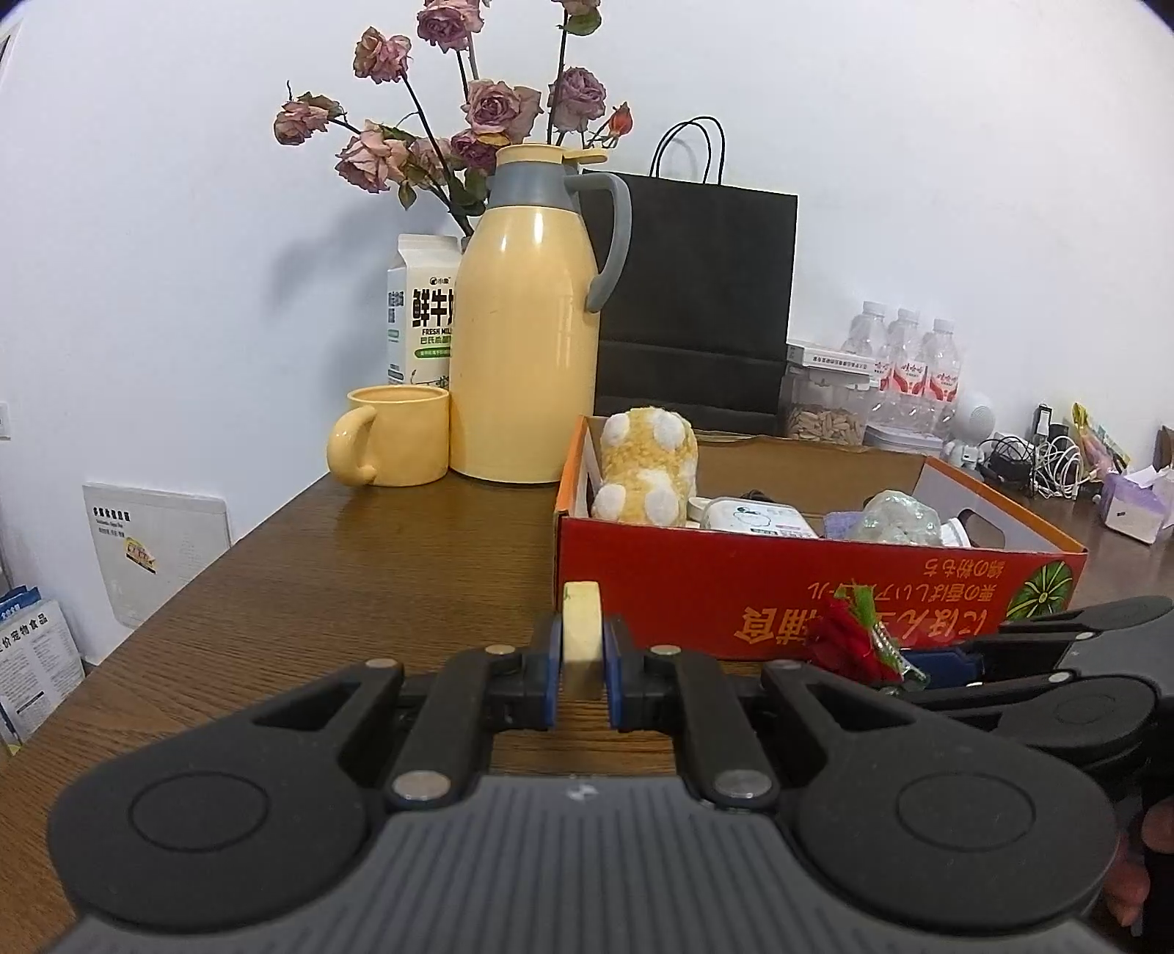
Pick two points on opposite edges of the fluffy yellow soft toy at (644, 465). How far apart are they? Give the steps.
True size ≈ 5.8 cm
Opposite edges: (601, 460), (695, 472)
Size in the image = √((695 − 601)² + (472 − 460)²) = 95 px
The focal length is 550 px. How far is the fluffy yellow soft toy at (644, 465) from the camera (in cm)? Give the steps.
Depth = focal length × true size ÷ size in the image = 550 × 5.8 ÷ 95 = 33.6 cm
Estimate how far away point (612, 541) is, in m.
0.23
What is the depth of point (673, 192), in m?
0.55
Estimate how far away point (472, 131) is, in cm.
43.9
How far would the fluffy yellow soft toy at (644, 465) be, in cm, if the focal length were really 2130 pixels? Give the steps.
Depth = focal length × true size ÷ size in the image = 2130 × 5.8 ÷ 95 = 130.0 cm
